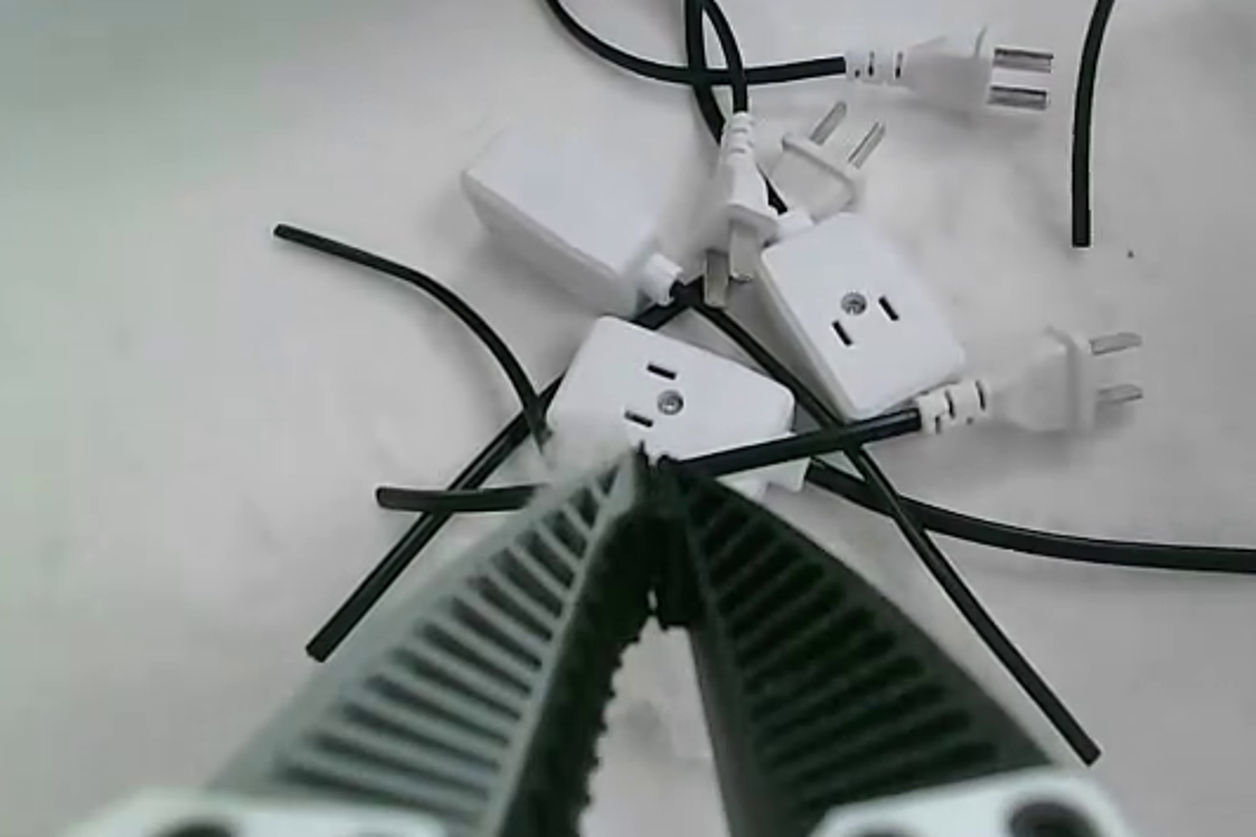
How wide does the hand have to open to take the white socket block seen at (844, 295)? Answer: About 3.0 centimetres
